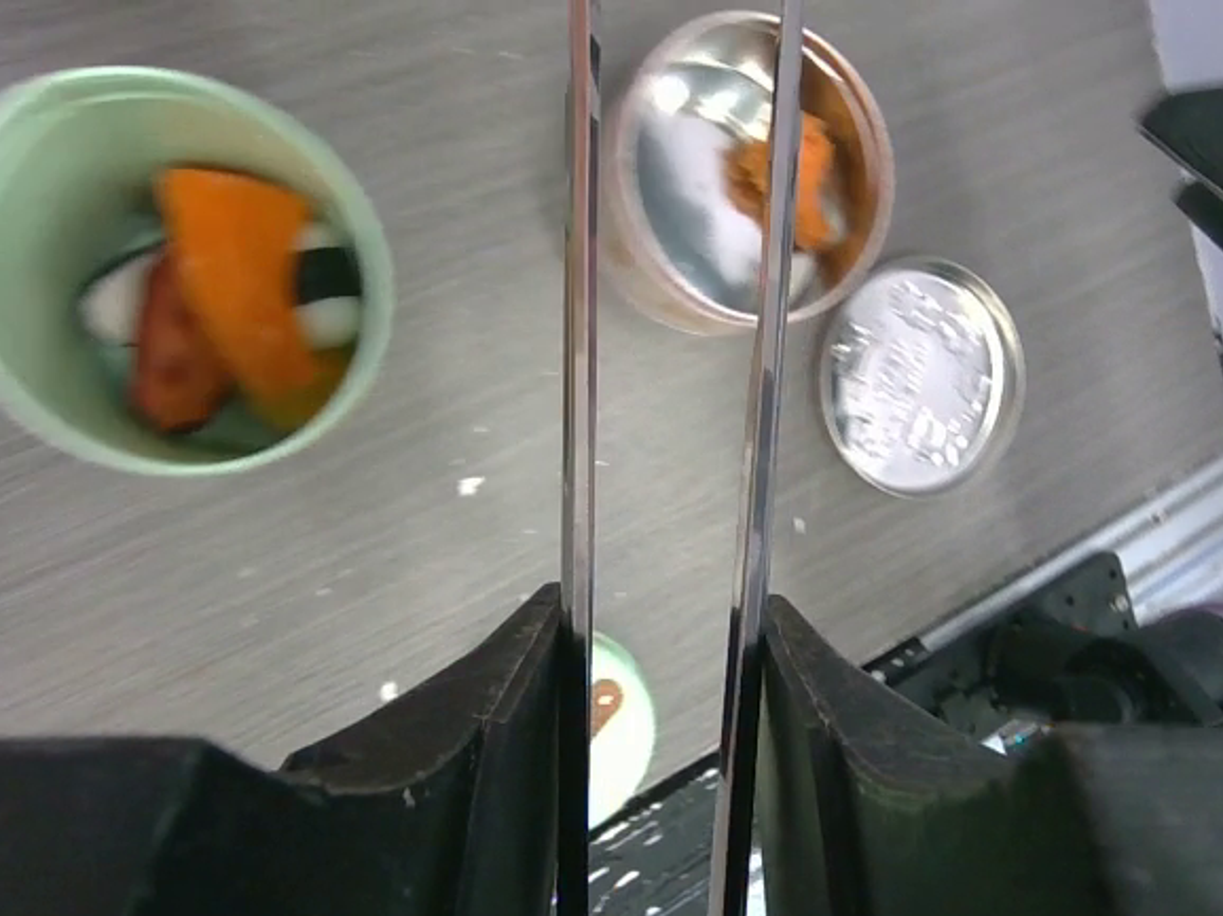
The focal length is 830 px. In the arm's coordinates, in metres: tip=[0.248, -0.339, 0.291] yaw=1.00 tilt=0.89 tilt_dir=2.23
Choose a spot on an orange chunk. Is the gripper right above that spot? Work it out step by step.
Orange chunk: at (233, 223)
Where the gripper would land: (446, 514)
Offset right in the picture ≈ -0.084 m
Offset up in the picture ≈ 0.108 m
Picture right, in the arm's axes = (cos(yaw), sin(yaw)) = (cos(1.00), sin(1.00)) = (0.540, 0.841)
Picture up, in the arm's axes = (-sin(yaw), cos(yaw)) = (-0.841, 0.540)
Move = offset right × picture right + offset up × picture up = -0.084 × (0.540, 0.841) + 0.108 × (-0.841, 0.540) = (-0.136, -0.012) m
Target = tip + move = (0.248, -0.339) + (-0.136, -0.012) = (0.112, -0.351) m
Length of the move = √((-0.136)² + (-0.012)²) = 0.137 m
Lined up (within 0.02 m)? 0.137 ≥ 0.02, so no
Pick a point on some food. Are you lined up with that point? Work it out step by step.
Food: at (745, 163)
Where the gripper would land: (446, 514)
Offset right in the picture ≈ 0.148 m
Offset up in the picture ≈ 0.180 m
Picture right, in the arm's axes = (cos(yaw), sin(yaw)) = (cos(1.00), sin(1.00)) = (0.540, 0.841)
Picture up, in the arm's axes = (-sin(yaw), cos(yaw)) = (-0.841, 0.540)
Move = offset right × picture right + offset up × picture up = 0.148 × (0.540, 0.841) + 0.180 × (-0.841, 0.540) = (-0.071, 0.222) m
Target = tip + move = (0.248, -0.339) + (-0.071, 0.222) = (0.177, -0.117) m
Length of the move = √((-0.071)² + 0.222²) = 0.233 m
Lined up (within 0.02 m)? 0.233 ≥ 0.02, so no
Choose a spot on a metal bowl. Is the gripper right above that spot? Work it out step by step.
Metal bowl: at (699, 85)
Where the gripper would land: (446, 514)
Offset right in the picture ≈ 0.120 m
Offset up in the picture ≈ 0.213 m
Picture right, in the arm's axes = (cos(yaw), sin(yaw)) = (cos(1.00), sin(1.00)) = (0.540, 0.841)
Picture up, in the arm's axes = (-sin(yaw), cos(yaw)) = (-0.841, 0.540)
Move = offset right × picture right + offset up × picture up = 0.120 × (0.540, 0.841) + 0.213 × (-0.841, 0.540) = (-0.114, 0.216) m
Target = tip + move = (0.248, -0.339) + (-0.114, 0.216) = (0.134, -0.123) m
Length of the move = √((-0.114)² + 0.216²) = 0.244 m
Lined up (within 0.02 m)? 0.244 ≥ 0.02, so no
